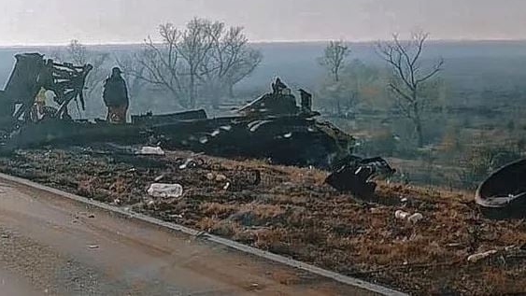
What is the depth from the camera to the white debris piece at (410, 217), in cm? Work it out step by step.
Edges: (394, 213), (423, 218)
Physical size across the line of sight ~ 37.6 cm
Apparent size = sqrt((423 - 394)**2 + (218 - 213)**2) = 29 px
Focal length ~ 870 px
Depth = focal length * physical size / apparent size = 870 * 37.6 / 29 = 1128.0 cm
